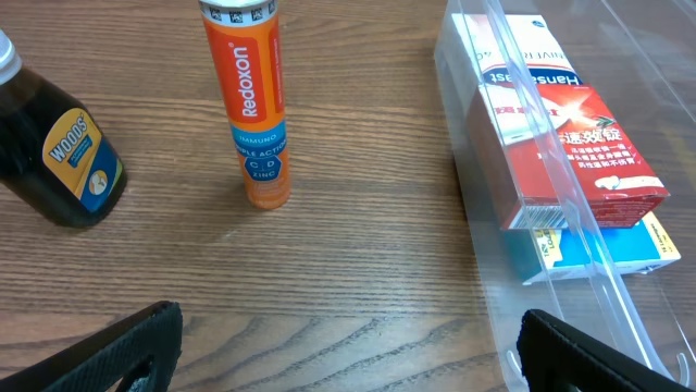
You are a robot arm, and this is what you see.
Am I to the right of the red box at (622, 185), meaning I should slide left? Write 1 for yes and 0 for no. 0
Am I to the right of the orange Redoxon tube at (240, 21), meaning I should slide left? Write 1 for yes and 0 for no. 1
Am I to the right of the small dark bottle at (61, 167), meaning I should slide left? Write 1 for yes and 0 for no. 1
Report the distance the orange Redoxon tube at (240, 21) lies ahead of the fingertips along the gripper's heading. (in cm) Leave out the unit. 6.3
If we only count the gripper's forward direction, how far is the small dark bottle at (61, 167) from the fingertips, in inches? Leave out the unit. 3.4
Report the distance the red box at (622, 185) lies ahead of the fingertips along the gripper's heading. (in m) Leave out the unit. 0.087
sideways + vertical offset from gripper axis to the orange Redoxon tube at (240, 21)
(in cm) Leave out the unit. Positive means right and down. (-3.6, -7.3)
